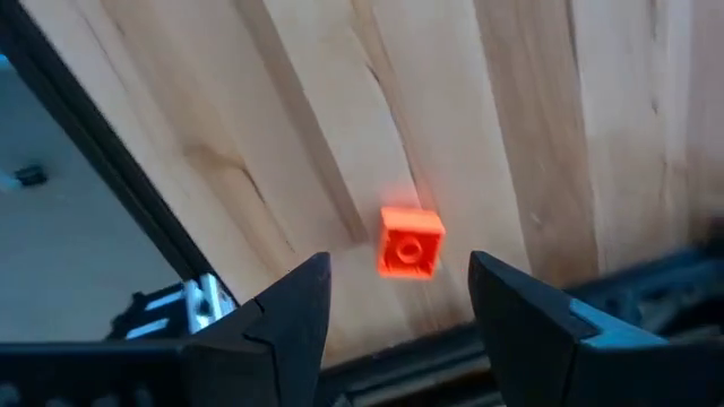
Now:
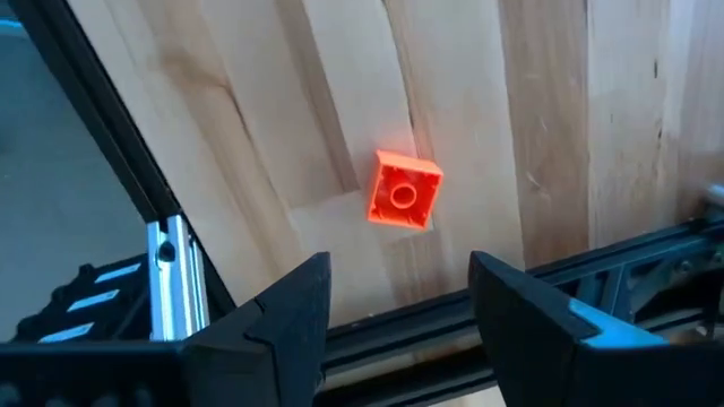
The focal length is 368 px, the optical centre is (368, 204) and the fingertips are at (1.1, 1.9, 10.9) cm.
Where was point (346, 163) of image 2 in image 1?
[356, 220]
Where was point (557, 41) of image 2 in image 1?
[549, 91]
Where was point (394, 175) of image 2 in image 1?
[399, 236]
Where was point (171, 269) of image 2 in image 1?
[208, 323]
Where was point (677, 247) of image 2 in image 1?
[686, 270]
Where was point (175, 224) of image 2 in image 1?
[209, 282]
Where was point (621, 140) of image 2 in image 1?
[624, 174]
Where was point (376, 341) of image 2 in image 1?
[397, 370]
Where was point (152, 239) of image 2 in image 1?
[189, 294]
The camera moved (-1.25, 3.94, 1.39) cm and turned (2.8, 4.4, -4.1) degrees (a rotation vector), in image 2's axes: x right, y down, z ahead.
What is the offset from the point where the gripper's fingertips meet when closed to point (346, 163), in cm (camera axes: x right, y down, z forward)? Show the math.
Same point in image 1: (356, 220)
Lens distortion: small
Corrected for the turn = (356, 220) rotated by (-2.8, -4.4, 4.1) degrees = (326, 236)
Disparity in y = 236 − 163 = 73 px
Pixels from centre = 236 − 204 = 32 px
Depth = (focal length × move down − pixels from centre × move ahead) / disparity = (368 × 3.94 − 32 × 1.39) / 73 = (1449.92 − 44.48) / 73 = 1405.44 / 73 = 19.3 cm
Right of the camera = (x − centre x) × depth / focal length = (346 − 368) × 19.3 / 368 = -1.2 cm
Down from the camera = (y − centre y) × depth / focal length = (163 − 204) × 19.3 / 368 = -2.2 cm
From the fingertips = (right, down, depth) − fingertips = (-1.2, -2.2, 19.3) − (1.1, 1.9, 10.9) = (-2.3, -4.1, 8.4) cm
Between the fingers? no
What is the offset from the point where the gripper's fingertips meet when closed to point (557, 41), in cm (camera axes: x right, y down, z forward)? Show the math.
Same point in image 1: (549, 91)
Lens distortion: small
Corrected for the turn = (549, 91) rotated by (-2.8, -4.4, 4.1) degrees = (520, 125)
Disparity in y = 125 − 41 = 84 px
Pixels from centre = 125 − 204 = -79 px
Depth = (focal length × move down − pixels from centre × move ahead) / disparity = (368 × 3.94 − (-79) × 1.39) / 84 = (1449.92 − (-109.81)) / 84 = 1559.73 / 84 = 18.6 cm
Right of the camera ≈ 9.6 cm
Down from the camera ≈ -8.4 cm
From the fingertips = (right, down, depth) − fingertips = (9.6, -8.4, 18.6) − (1.1, 1.9, 10.9) = (8.5, -10.3, 7.7) cm
Between the fingers? no
